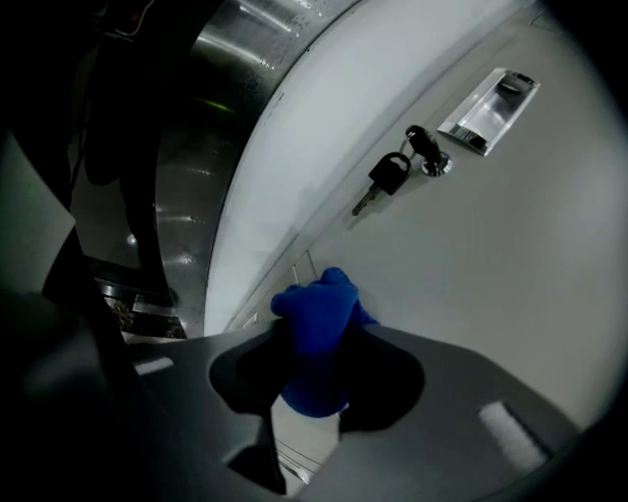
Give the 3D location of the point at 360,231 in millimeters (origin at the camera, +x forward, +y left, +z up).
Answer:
(119, -38, 14)

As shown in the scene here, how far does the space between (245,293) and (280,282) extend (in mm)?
188

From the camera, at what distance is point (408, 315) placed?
0.255ft

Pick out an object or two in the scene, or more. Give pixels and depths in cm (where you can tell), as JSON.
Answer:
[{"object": "blue cloth", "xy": [316, 333], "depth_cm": 7.9}, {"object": "grey locker door", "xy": [510, 275]}]

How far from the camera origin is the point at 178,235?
0.150 m

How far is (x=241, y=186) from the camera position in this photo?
16.4 centimetres

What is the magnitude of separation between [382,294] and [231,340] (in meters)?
0.095

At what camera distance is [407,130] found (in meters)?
0.063

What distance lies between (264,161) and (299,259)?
0.123 meters

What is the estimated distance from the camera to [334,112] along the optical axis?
0.124m

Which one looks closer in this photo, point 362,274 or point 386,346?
point 386,346

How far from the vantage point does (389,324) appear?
0.281ft

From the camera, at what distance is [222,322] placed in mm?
463

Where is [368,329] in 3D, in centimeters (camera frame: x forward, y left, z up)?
(8.0, -3.3, -4.9)

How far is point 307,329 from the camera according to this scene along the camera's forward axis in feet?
0.263

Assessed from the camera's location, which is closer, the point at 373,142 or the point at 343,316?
the point at 343,316

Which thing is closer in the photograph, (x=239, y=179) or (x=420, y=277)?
(x=420, y=277)
